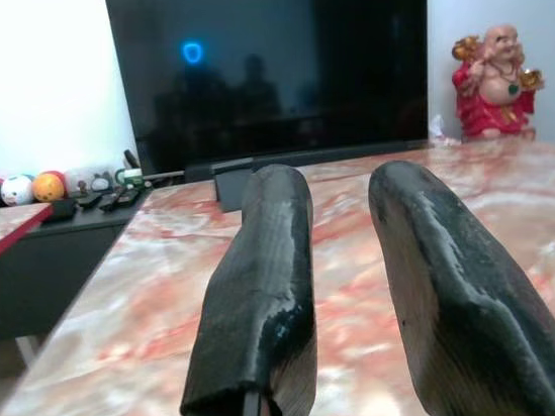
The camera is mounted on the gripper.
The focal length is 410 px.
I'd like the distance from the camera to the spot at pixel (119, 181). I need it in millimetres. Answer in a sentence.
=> The range from the camera to the spot at pixel (119, 181) is 1556 mm.
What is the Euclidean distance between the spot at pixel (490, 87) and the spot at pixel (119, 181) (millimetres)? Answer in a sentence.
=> distance from the spot at pixel (490, 87) to the spot at pixel (119, 181) is roughly 1410 mm
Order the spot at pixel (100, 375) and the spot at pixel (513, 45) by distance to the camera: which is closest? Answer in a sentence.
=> Comparing how far the spot at pixel (100, 375) and the spot at pixel (513, 45) are from the camera, the nearer is the spot at pixel (100, 375).
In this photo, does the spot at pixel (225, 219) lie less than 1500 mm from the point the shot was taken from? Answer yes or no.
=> yes
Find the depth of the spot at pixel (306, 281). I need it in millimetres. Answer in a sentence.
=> In camera coordinates, the spot at pixel (306, 281) has a depth of 62 mm.
